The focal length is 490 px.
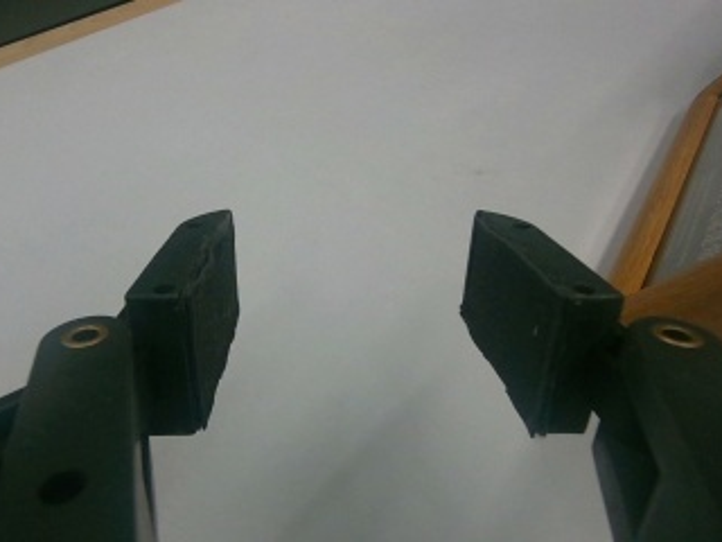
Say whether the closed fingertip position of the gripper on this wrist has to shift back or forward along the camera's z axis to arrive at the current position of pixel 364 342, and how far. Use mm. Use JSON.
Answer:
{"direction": "forward", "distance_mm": 61}

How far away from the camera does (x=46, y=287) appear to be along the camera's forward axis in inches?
7.17

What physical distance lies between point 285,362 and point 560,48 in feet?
0.929

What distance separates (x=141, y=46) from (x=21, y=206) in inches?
6.93

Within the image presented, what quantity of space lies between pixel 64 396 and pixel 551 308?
2.89 inches

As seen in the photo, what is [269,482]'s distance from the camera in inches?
5.38

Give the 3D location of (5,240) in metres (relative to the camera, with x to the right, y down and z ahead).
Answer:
(-0.154, -0.013, 0.200)

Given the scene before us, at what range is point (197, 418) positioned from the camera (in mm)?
83

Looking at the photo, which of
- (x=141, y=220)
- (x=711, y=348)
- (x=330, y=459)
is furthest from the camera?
(x=141, y=220)

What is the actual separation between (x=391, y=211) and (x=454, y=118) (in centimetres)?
8.4

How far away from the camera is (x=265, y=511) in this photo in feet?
0.430

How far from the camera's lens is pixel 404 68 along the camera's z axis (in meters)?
0.307

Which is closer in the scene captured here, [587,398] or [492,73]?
[587,398]

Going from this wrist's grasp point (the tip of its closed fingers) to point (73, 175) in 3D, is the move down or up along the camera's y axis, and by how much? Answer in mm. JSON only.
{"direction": "up", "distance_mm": 43}

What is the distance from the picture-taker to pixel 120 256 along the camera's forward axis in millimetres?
194

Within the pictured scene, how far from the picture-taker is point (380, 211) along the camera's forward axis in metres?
0.216

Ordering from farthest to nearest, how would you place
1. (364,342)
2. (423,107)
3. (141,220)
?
(423,107)
(141,220)
(364,342)

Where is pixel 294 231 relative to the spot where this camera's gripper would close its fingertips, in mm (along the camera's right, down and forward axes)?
(-25, -12, 99)

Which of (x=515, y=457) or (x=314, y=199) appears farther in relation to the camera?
(x=314, y=199)

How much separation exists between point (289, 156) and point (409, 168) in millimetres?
59

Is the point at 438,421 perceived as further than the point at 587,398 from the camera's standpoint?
Yes

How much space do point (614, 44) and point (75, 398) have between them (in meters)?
0.374

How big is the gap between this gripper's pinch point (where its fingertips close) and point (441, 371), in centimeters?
7.2

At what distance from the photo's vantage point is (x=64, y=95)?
0.285m

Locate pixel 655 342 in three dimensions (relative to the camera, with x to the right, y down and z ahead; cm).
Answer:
(4.3, 1.1, 7.5)

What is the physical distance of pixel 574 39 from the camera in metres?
0.336

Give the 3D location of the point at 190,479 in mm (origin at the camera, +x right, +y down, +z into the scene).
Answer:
(-49, 60, 136)
